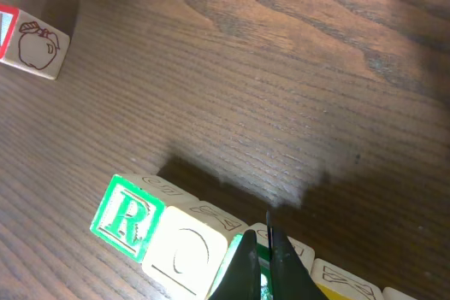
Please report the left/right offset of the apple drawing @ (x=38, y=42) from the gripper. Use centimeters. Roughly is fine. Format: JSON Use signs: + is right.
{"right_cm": -13}
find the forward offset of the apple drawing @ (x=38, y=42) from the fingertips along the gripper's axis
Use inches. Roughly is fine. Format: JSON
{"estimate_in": 4}
